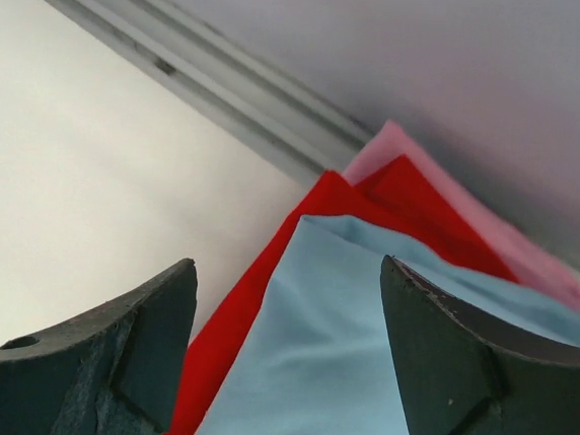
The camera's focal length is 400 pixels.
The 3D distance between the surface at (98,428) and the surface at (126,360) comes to 14mm.
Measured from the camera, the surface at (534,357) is 62mm away.
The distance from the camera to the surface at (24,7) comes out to 327mm.
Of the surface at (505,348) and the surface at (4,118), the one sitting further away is the surface at (4,118).
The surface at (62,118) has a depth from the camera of 316mm.
